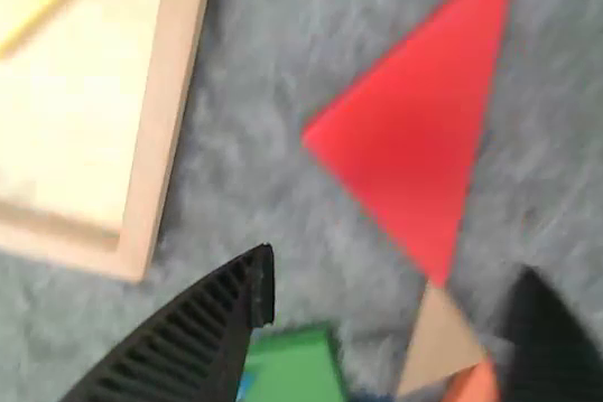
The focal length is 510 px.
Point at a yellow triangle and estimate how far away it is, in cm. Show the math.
Location: (445, 346)
Endpoints: (412, 339), (482, 358)
Span in pixels = sqrt((482 - 412)^2 + (358 - 339)^2) = 73 px
Actual span: about 2.7 cm
Distance from the camera = focal length * actual span / span in pixels = 510 * 2.7 / 73 = 18.9 cm
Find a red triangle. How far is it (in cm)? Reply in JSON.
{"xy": [397, 138], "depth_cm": 14.8}
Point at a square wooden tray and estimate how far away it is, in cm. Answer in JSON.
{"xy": [99, 228], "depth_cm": 16.4}
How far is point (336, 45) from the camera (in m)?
0.143
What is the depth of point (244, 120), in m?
0.152
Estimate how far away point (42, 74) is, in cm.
14.6
